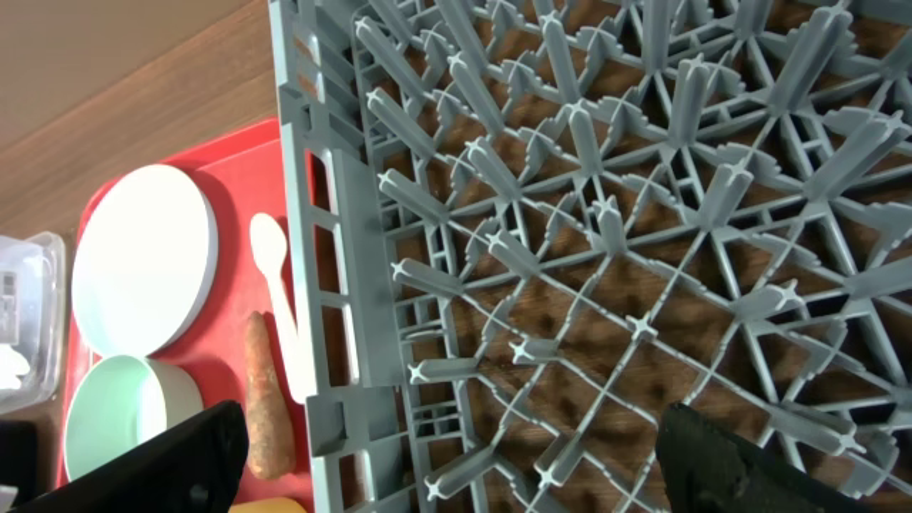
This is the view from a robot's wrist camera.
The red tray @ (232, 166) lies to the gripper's left.
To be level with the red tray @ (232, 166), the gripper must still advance 34 centimeters.
